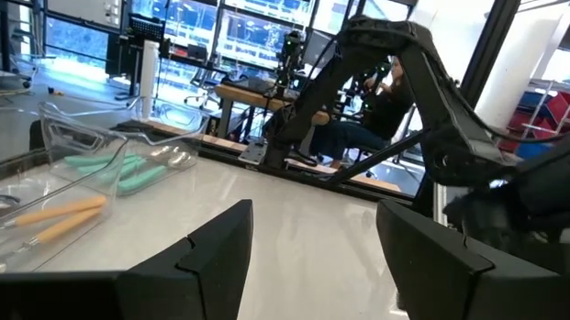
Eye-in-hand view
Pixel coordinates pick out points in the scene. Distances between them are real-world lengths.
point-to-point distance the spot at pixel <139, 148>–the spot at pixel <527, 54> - 4173 mm
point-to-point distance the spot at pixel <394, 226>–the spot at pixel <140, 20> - 4252 mm
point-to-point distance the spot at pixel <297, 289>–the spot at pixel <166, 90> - 3733 mm
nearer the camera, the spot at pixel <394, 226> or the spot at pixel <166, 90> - the spot at pixel <394, 226>
